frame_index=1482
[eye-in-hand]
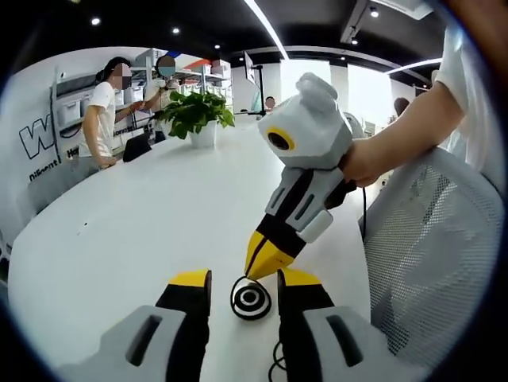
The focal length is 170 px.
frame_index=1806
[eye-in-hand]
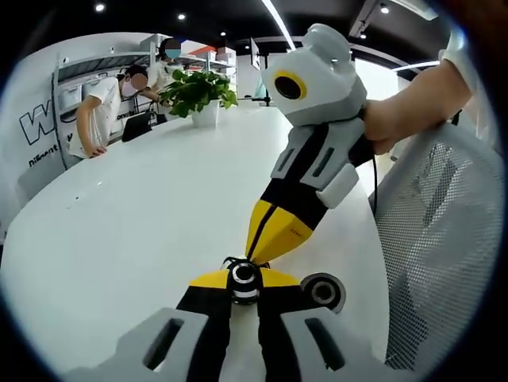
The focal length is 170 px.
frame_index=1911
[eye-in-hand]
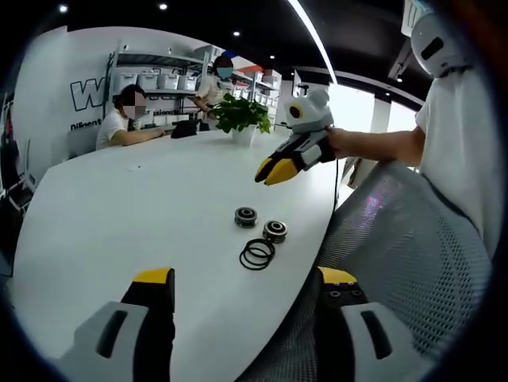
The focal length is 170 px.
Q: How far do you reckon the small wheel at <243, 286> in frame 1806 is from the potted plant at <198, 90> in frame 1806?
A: Approx. 29.9 inches
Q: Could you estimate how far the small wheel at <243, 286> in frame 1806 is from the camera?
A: Approx. 4.4 inches
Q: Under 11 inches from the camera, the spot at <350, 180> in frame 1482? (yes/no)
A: Yes
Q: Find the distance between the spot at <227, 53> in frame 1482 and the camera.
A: Approx. 151.0 inches
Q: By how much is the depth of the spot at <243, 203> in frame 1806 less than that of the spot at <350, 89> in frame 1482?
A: 146.0 inches
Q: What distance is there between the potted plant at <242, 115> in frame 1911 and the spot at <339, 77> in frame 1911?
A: Approx. 219.5 inches
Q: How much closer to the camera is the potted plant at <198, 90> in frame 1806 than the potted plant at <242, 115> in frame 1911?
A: 10.6 inches
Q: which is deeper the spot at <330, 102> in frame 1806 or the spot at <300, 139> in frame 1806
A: The spot at <300, 139> in frame 1806
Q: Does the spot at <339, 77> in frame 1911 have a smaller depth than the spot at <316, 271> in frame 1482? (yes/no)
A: No
